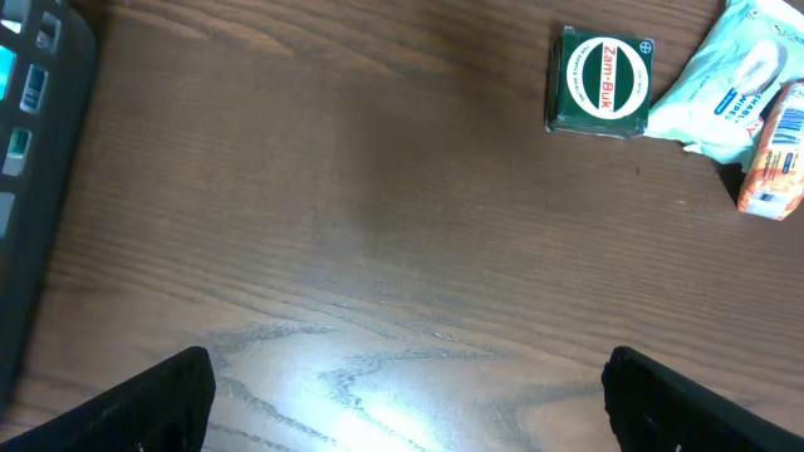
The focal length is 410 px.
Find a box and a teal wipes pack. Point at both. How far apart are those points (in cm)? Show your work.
Box: at (598, 80), depth ≈ 26.1 cm
Teal wipes pack: at (746, 62), depth ≈ 26.2 cm
Gap across the image ≈ 9.8 cm
Depth gap = 26.2 − 26.1 = 0.1 cm
Distance = √(gap across the image² + depth gap²) = √(9.8² + 0.1²) = 9.8 cm
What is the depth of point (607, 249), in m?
0.285
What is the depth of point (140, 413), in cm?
7.5
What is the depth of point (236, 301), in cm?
27.5
